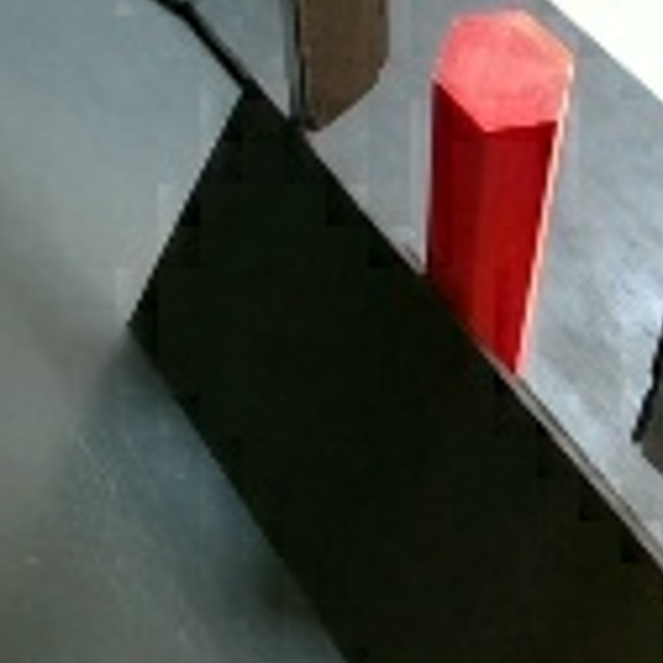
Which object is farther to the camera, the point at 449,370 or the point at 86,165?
the point at 86,165

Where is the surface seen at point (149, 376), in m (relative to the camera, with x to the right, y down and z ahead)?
(-0.037, 0.007, 0.176)

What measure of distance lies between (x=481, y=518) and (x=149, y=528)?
2.16 inches

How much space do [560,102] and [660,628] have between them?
0.204ft

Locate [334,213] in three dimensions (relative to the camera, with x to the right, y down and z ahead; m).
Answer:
(0.001, -0.017, 0.159)

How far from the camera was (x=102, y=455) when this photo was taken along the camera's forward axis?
5.69 inches

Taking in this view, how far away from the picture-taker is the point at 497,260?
138 millimetres

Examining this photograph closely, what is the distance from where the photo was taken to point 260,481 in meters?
0.163

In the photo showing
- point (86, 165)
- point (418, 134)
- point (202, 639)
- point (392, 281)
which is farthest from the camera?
point (418, 134)

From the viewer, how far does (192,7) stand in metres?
0.516

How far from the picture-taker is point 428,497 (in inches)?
5.61

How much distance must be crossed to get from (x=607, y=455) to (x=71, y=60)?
0.249 meters

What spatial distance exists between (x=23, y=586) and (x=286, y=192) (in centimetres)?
7.7

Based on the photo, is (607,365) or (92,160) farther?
(607,365)

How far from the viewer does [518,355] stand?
155 millimetres

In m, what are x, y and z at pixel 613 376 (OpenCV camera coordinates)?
(0.135, 0.016, 0.383)

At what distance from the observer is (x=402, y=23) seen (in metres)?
0.505

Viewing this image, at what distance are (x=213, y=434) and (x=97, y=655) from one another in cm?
6.1

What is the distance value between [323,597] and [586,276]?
298mm

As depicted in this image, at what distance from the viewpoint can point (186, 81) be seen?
398 millimetres

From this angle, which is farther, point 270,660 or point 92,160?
point 92,160

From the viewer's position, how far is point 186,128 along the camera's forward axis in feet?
1.110

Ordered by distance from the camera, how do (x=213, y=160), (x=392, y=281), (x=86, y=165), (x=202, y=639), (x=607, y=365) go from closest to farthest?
(x=202, y=639) → (x=392, y=281) → (x=213, y=160) → (x=86, y=165) → (x=607, y=365)
